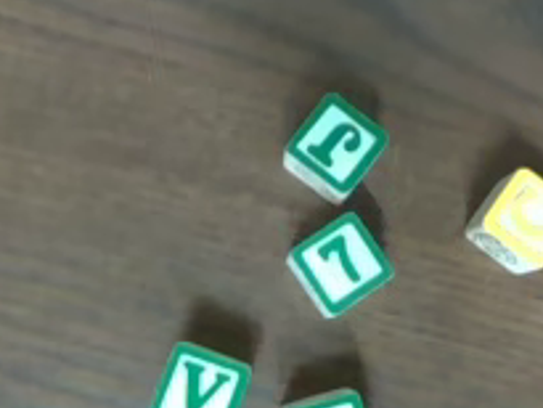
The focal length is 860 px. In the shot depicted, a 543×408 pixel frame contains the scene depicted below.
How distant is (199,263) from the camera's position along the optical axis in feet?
1.17

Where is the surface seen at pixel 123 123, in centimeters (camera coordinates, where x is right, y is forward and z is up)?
(-6.1, 36.6, 3.4)

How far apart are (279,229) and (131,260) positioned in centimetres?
6.2

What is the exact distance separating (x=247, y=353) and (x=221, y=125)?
0.10m

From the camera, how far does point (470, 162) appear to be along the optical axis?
1.199ft

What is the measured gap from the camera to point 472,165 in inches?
14.38

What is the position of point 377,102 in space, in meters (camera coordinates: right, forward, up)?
(0.046, 0.369, 0.044)

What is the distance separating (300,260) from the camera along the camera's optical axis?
327 millimetres

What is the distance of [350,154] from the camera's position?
0.33 metres

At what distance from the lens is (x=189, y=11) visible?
37.4 centimetres

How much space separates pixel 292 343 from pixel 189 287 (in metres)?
0.05

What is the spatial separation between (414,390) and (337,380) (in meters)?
0.03

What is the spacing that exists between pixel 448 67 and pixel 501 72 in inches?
0.92

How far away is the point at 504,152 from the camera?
0.37 meters

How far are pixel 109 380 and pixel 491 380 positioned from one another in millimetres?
156

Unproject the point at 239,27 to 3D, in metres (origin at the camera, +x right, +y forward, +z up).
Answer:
(-0.013, 0.374, 0.075)

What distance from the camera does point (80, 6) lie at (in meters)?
0.37

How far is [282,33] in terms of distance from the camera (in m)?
0.37
